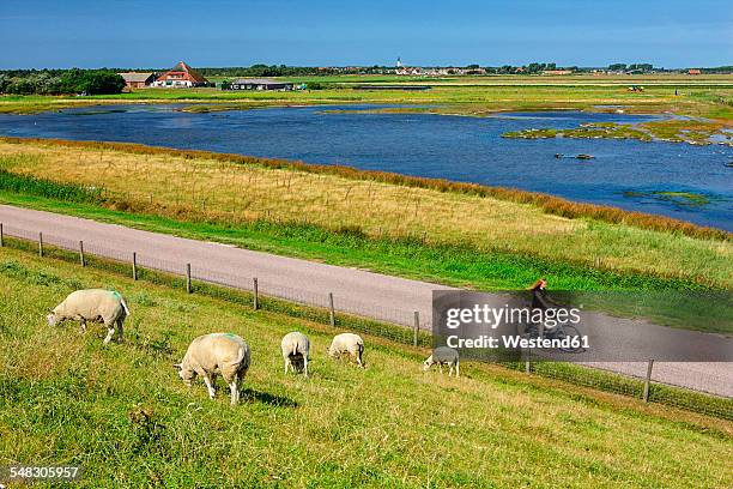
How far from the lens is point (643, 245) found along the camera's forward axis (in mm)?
39656

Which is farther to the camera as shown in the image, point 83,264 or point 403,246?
point 403,246

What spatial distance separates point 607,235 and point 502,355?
21.1 meters

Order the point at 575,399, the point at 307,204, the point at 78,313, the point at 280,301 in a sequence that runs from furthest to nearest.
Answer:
the point at 307,204 → the point at 280,301 → the point at 575,399 → the point at 78,313

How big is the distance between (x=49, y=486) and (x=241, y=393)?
16.6 feet

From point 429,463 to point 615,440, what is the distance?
6.87m

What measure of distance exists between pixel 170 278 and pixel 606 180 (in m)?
55.5

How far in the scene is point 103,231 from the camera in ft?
138

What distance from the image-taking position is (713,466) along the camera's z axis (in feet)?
50.8

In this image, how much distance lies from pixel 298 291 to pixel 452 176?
48.8m

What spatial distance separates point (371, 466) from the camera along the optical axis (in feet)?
35.1

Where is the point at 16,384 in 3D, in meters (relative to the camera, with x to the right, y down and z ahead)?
(-5.66, 2.25, 11.42)

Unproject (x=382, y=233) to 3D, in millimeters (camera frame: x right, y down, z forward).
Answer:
(982, -691, 42938)

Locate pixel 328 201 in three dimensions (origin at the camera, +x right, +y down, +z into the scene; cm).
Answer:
(-288, -324, 5391)

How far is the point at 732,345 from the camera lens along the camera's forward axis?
2406cm

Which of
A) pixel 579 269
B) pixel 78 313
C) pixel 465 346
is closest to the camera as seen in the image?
pixel 78 313

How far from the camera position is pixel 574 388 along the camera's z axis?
2106 cm

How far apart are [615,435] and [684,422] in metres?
3.41

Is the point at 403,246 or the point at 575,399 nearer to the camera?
the point at 575,399

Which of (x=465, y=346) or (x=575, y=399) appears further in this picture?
(x=465, y=346)

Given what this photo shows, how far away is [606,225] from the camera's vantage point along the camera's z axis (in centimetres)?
4519

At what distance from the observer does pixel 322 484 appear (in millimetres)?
9812

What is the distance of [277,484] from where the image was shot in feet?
31.7
